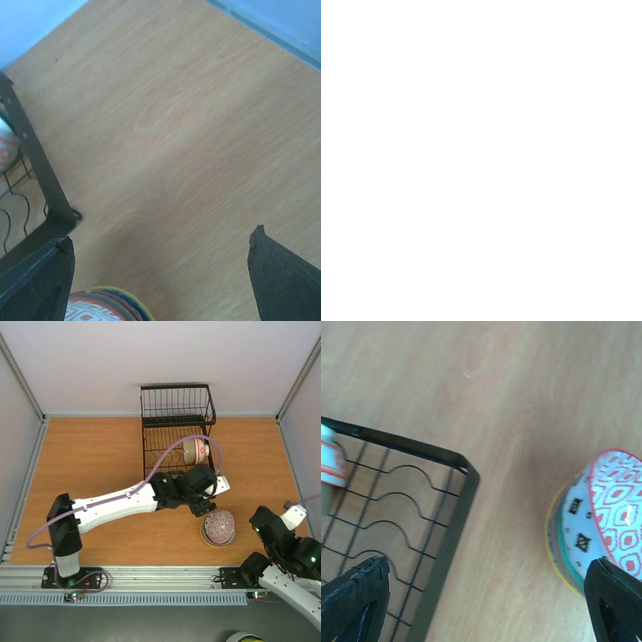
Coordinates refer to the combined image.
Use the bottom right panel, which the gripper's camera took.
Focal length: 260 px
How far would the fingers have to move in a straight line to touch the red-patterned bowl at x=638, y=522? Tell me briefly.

The straight-line distance between the gripper tips and the red-patterned bowl at x=638, y=522 is 17.5 cm.

